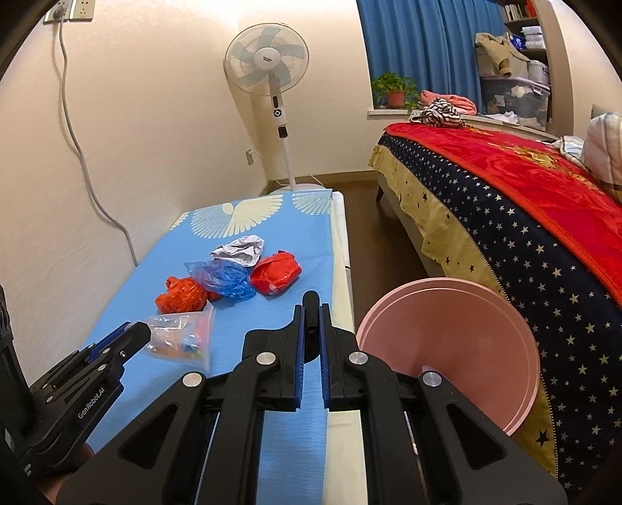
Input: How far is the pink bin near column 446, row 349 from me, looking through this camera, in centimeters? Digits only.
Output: 35.4
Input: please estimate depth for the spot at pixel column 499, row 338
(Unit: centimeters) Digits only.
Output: 25.2
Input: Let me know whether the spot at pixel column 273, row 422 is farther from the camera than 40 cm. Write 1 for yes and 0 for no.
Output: 0
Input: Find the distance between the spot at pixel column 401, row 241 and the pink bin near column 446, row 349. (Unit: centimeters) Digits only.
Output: 75.7
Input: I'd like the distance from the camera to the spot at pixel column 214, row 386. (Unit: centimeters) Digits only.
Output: 6.8
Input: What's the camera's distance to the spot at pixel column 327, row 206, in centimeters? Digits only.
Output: 50.4
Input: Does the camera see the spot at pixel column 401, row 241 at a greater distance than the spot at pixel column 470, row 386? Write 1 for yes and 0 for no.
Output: 1
